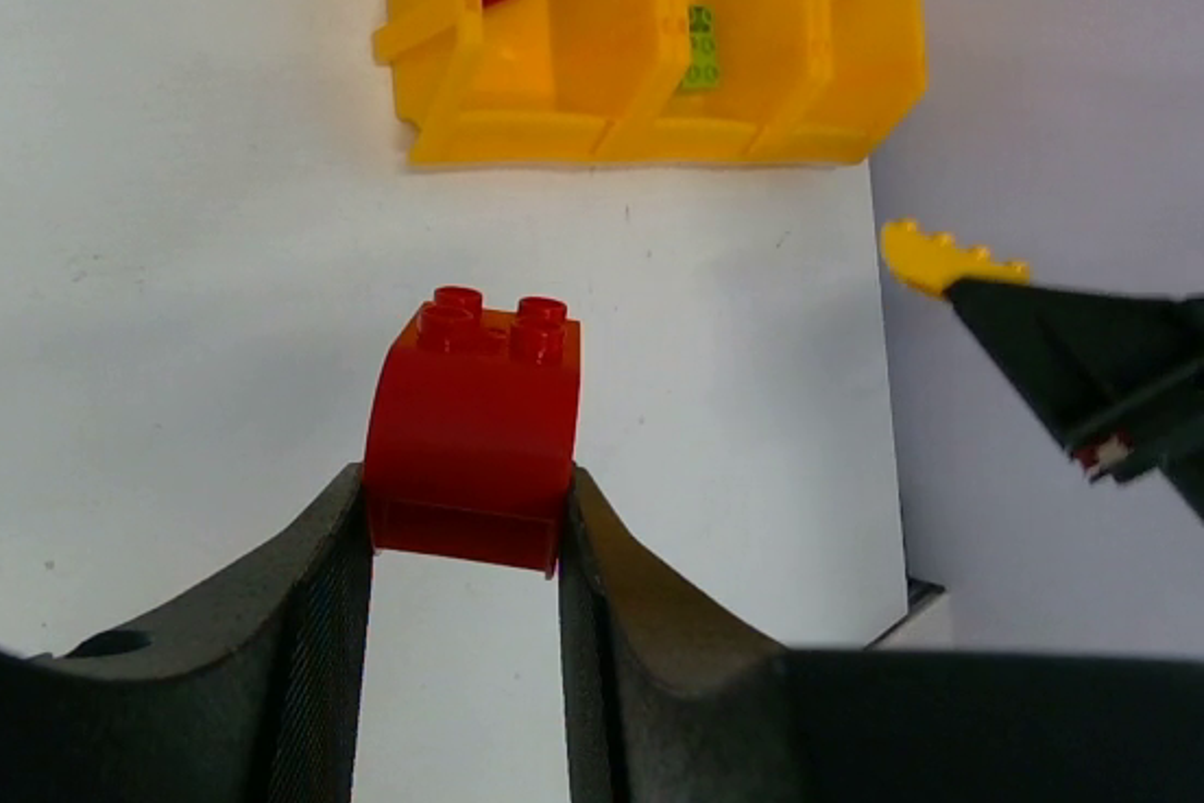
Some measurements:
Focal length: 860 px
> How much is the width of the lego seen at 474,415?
Approx. 3.1 cm
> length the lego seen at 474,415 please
Approx. 4.4 cm
